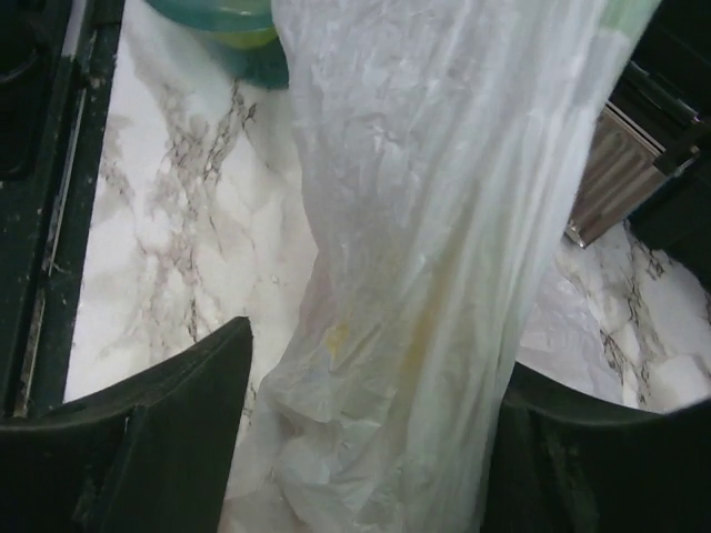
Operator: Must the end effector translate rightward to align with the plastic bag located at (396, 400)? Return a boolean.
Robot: True
